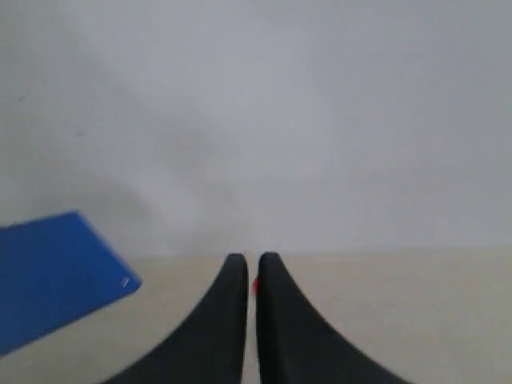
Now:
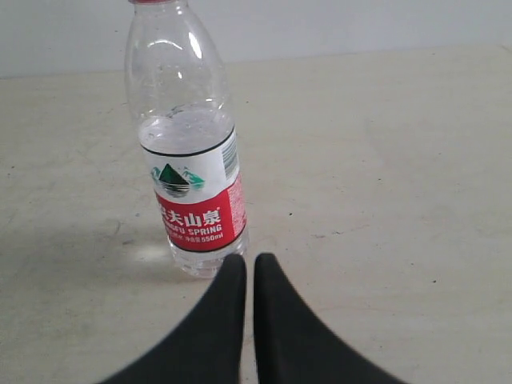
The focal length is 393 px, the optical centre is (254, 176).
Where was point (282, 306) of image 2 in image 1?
on the gripper
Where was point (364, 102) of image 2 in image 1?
[442, 308]
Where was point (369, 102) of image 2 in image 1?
[447, 308]
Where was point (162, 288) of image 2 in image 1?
out of view
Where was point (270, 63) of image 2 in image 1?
[358, 255]
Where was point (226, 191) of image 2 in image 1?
out of view
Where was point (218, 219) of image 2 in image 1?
out of view
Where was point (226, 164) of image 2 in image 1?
out of view
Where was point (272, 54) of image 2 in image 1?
[359, 247]
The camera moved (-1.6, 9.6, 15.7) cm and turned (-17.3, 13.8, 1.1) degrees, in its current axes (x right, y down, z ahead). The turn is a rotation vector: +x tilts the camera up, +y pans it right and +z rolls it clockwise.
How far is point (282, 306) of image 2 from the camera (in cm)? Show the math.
In image 1: it moves with the camera, so can't triangulate
Depth by eye ≈ 8.6 cm
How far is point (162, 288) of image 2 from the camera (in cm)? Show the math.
In image 1: out of view, so can't triangulate
Depth by eye ≈ 32.0 cm
